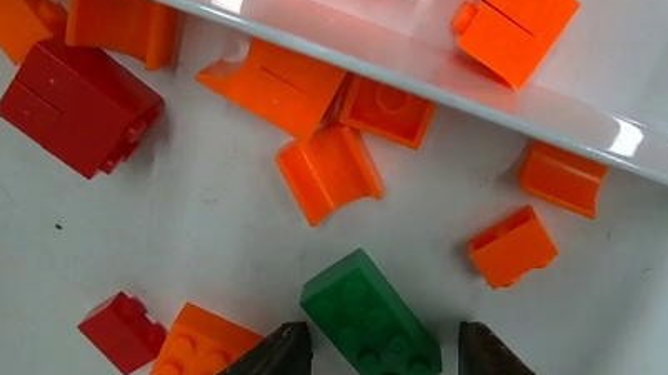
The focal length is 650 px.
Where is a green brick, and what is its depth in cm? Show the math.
Pixel: (350, 300)
Opposite edges: (342, 352), (404, 302)
Apparent size = sqrt((404 - 342)^2 + (352 - 302)^2) = 80 px
Actual size: about 1.8 cm
Distance = focal length * actual size / apparent size = 650 * 1.8 / 80 = 14.6 cm
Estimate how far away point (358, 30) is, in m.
0.104
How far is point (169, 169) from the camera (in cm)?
13.3
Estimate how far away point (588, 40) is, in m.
0.118
